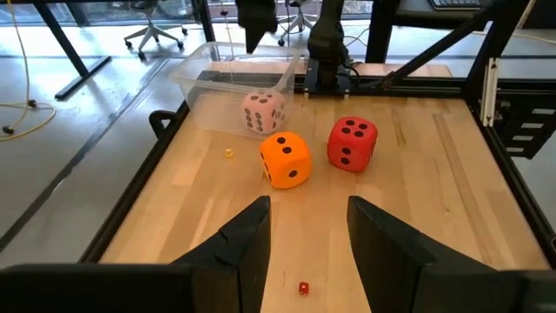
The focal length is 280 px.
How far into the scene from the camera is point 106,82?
2.65 m

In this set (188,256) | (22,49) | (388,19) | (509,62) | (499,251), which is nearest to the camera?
(188,256)

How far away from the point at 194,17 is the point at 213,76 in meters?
3.26

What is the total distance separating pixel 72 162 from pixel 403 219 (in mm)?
2196

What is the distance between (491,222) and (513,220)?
0.04 meters

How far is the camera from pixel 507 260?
1.400ft

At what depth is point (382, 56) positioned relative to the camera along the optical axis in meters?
1.08

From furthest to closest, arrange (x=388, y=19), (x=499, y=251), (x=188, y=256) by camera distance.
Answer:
(x=388, y=19) > (x=499, y=251) > (x=188, y=256)

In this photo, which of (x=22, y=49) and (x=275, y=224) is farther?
(x=22, y=49)

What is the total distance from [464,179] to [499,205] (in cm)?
7.0

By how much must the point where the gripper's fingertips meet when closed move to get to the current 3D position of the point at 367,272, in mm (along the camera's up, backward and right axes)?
(-16, 23, 17)

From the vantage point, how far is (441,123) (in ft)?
2.14

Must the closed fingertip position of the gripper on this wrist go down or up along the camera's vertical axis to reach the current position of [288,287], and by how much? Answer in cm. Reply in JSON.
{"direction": "down", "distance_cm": 17.0}

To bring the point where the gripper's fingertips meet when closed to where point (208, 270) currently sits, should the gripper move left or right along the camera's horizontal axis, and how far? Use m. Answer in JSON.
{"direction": "left", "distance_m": 0.021}

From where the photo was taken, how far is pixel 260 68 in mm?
715

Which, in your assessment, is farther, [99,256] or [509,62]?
[509,62]

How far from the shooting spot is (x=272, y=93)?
55.8cm

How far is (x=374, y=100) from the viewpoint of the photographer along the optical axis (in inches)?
28.60

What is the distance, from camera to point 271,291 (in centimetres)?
41.3

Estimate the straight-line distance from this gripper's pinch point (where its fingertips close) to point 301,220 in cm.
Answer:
39.6

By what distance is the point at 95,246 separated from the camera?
1.526 ft

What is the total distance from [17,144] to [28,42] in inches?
84.89

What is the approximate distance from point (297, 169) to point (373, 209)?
0.42 metres

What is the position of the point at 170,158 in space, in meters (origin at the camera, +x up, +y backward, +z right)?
(0.002, -0.618, -0.242)

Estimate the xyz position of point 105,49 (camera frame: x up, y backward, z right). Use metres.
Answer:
(1.236, -3.138, -1.971)

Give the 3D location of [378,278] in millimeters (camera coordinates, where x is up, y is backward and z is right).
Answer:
(-34, -79, 28)

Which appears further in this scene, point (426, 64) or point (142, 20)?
point (142, 20)
